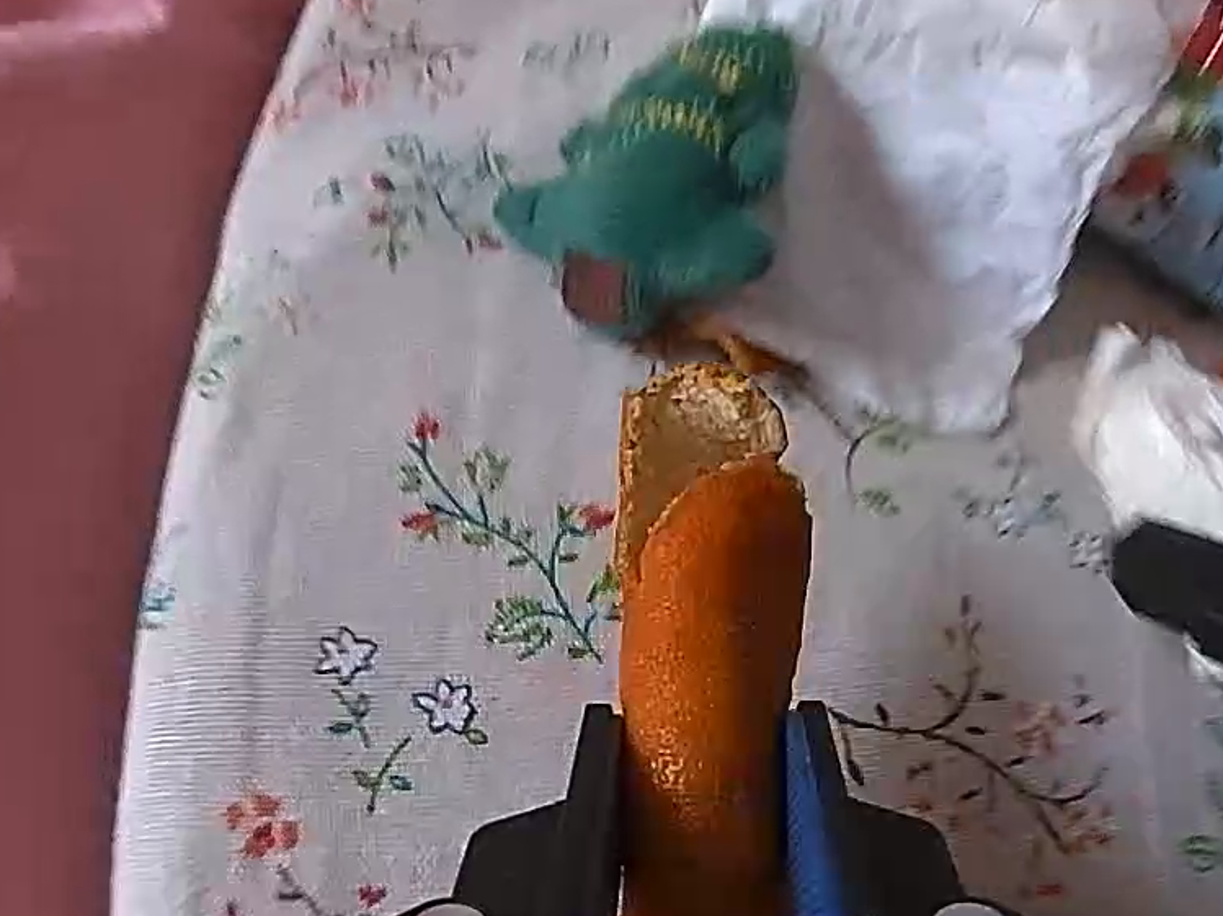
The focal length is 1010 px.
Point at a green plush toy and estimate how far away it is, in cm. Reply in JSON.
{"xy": [647, 227], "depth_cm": 16.9}
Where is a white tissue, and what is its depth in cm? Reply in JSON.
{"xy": [973, 102], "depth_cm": 18.0}
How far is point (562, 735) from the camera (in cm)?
14.7
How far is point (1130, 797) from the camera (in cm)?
15.8
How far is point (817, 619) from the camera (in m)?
0.166
